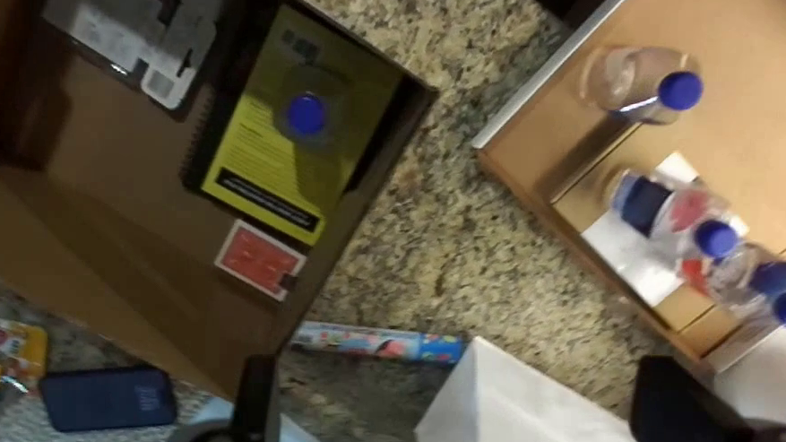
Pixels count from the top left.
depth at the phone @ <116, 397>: 73.6 cm
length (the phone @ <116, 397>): 15.0 cm
